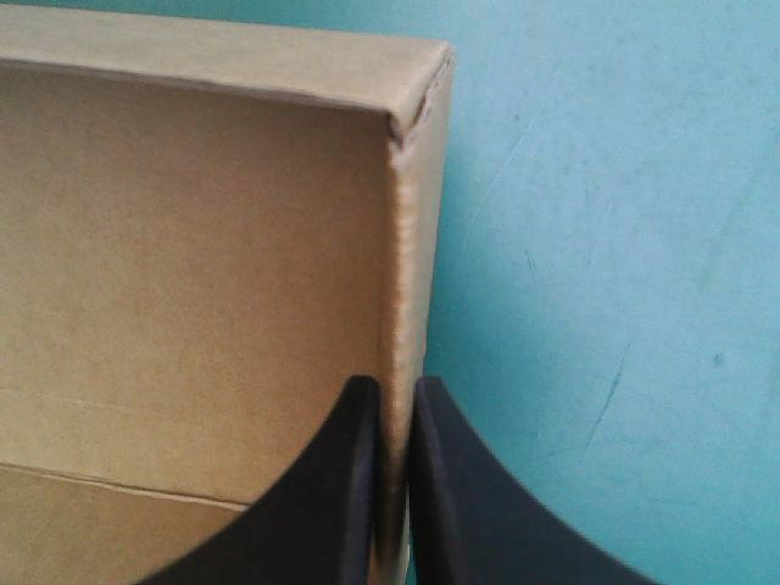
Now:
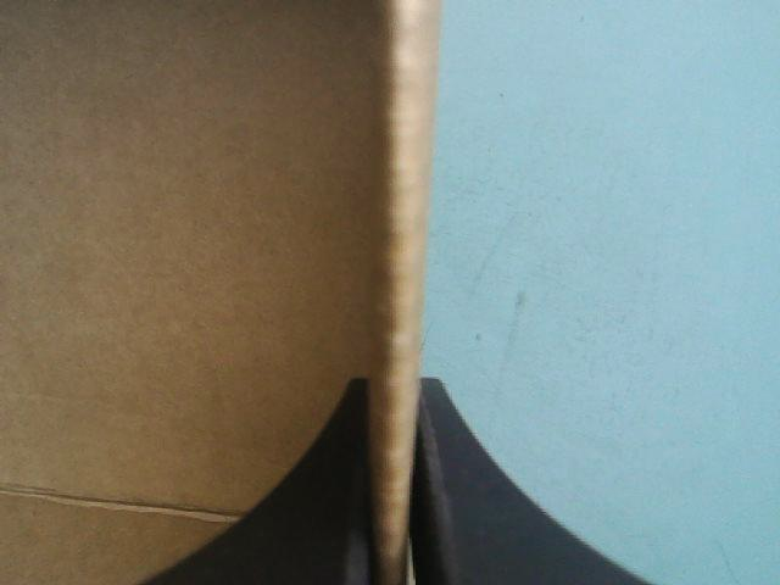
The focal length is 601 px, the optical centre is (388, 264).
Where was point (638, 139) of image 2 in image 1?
out of view
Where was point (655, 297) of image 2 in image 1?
out of view
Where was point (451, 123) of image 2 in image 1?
out of view
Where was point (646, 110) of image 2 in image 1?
out of view
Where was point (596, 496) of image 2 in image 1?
out of view
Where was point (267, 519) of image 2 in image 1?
on the gripper
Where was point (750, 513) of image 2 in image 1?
out of view
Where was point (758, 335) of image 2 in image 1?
out of view
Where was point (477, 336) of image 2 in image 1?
[696, 333]
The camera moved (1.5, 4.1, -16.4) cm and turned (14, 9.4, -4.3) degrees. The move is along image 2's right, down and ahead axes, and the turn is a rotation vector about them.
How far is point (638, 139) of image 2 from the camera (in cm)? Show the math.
In image 1: out of view, so can't triangulate
Depth ≈ 42.8 cm
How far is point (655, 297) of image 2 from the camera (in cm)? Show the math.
In image 1: out of view, so can't triangulate
Depth ≈ 40.1 cm
